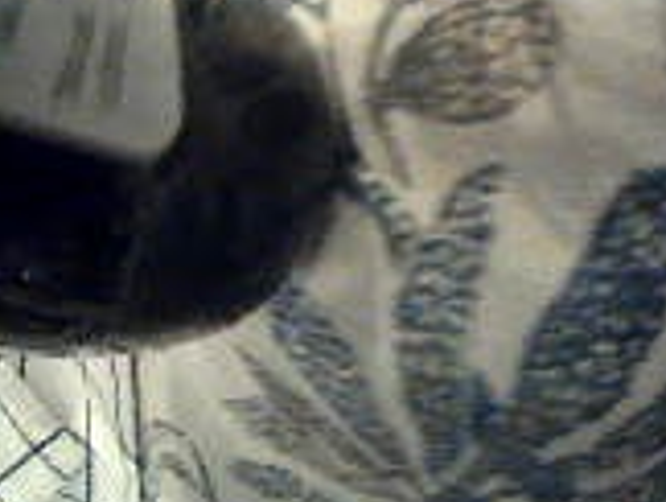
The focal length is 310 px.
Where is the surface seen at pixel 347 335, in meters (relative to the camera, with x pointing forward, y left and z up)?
(0.051, -0.002, -0.013)

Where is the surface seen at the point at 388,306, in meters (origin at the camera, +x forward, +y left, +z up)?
(0.047, -0.008, -0.008)

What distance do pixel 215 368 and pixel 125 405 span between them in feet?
0.228

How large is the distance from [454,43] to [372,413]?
0.184ft

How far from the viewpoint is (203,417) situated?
0.244 ft

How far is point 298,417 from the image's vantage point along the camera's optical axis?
0.057 m

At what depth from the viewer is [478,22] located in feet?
0.112

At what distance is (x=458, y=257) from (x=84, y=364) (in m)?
0.176

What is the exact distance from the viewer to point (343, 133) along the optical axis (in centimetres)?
4.8

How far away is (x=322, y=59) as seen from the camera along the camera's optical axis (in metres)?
0.048

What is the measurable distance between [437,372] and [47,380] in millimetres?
215

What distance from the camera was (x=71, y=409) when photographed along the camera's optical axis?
0.142 metres

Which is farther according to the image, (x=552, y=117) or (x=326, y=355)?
(x=326, y=355)

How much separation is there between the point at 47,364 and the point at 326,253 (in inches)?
7.97

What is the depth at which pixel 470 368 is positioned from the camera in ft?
0.134

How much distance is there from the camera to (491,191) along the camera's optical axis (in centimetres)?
3.8

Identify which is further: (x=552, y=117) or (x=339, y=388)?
(x=339, y=388)

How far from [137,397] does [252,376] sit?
68 mm

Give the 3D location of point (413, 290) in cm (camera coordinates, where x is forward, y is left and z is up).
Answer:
(4.4, -1.1, -0.6)

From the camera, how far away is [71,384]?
14.4cm
